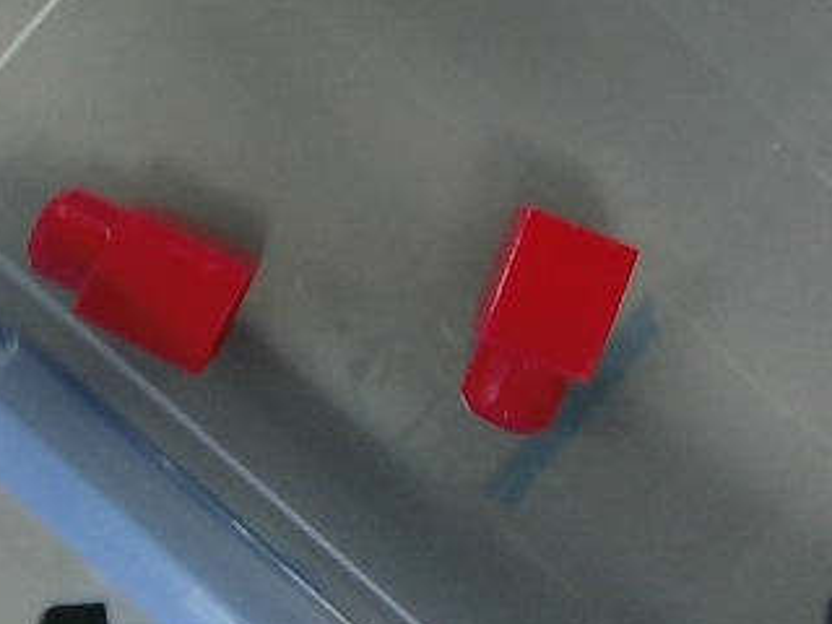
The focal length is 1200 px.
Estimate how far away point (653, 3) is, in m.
0.343
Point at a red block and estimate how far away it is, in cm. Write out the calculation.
Pixel: (152, 279)
Opposite edges: (38, 227), (232, 320)
Size in the image = sqrt((232 - 38)**2 + (320 - 227)**2) = 215 px
Actual size ~ 5.7 cm
Distance from the camera = focal length * actual size / size in the image = 1200 * 5.7 / 215 = 31.8 cm
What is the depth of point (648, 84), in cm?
34.4
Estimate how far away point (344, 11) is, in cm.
34.4
